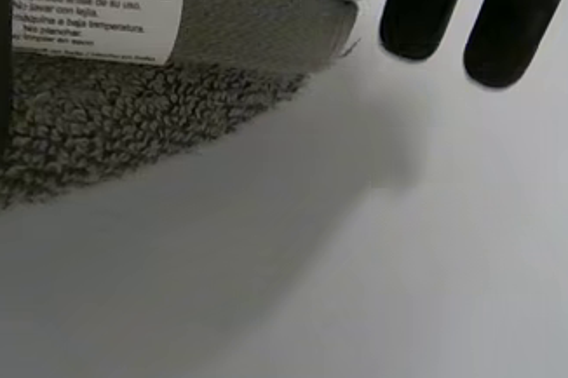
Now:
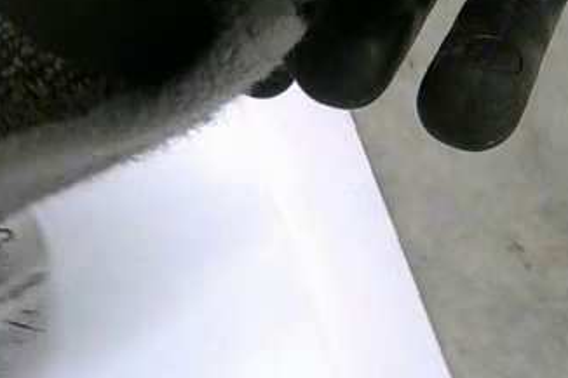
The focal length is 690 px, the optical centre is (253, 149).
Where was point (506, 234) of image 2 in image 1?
out of view
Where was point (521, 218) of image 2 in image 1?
out of view
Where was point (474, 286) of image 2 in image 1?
out of view
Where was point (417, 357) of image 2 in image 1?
out of view
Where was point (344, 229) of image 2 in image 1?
out of view
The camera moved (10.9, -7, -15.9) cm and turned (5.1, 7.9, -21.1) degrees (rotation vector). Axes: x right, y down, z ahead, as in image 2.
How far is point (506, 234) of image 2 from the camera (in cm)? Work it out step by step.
Same point in image 1: out of view, so can't triangulate
Estimated depth ~ 62.6 cm
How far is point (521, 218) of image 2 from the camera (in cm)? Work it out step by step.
Same point in image 1: out of view, so can't triangulate
Estimated depth ~ 61.6 cm
